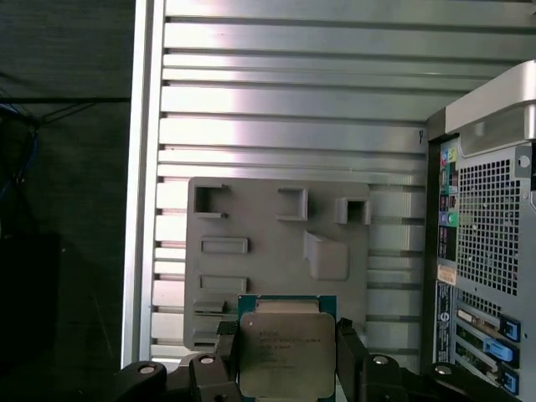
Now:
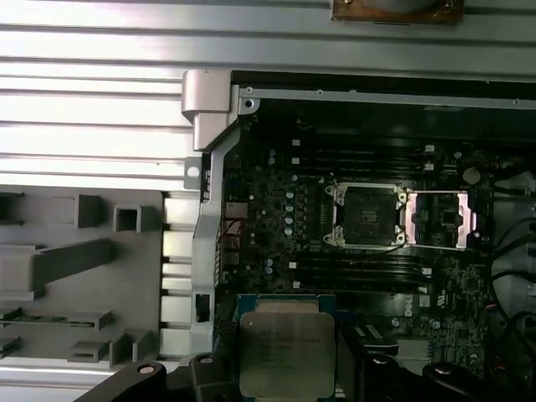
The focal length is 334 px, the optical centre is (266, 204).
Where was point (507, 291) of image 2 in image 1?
out of view
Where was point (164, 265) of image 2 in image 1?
[371, 258]
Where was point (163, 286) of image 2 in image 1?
[370, 280]
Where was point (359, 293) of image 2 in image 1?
out of view
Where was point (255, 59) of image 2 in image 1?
[460, 52]
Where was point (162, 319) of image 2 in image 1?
[368, 312]
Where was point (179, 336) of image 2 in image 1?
[385, 329]
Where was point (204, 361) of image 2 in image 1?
on the gripper
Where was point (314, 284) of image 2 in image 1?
hidden
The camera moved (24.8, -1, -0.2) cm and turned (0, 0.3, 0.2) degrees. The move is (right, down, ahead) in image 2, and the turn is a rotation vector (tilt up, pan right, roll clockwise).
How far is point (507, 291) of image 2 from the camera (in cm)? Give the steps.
Match in image 1: out of view, so can't triangulate
Depth by eye ~ 38.8 cm
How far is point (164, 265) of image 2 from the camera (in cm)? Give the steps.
Match in image 1: (371, 258)
Lens distortion: small
Corrected for the turn = (371, 258) rotated by (0, -0.3, -0.2) degrees = (369, 258)
Shift in x = 369 - 164 = 205 px
Pixels from centre = 369 - 266 = 103 px
Depth = (focal length * move right - pixels from centre * move ahead) / shift = (334 * 24.8 - 103 * (-0.2)) / 205 = (8283.2 - (-20.6)) / 205 = 8303.8 / 205 = 40.5 cm
